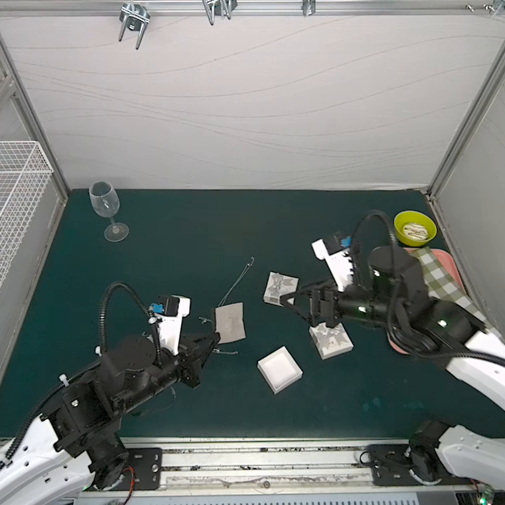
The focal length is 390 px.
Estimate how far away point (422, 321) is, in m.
0.539
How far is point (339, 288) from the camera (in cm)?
63.4
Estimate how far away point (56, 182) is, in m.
1.198
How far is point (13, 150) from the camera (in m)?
0.783
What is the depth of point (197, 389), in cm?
62.3
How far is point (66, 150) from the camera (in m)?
1.143
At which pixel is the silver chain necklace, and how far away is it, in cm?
(229, 292), 101.2 cm
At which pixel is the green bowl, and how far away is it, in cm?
(413, 229), 110.7 cm
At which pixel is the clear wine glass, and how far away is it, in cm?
(104, 196), 98.8 cm
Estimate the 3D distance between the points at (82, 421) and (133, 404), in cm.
7.6
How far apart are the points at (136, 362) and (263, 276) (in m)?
0.521
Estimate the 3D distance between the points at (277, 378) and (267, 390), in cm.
3.3
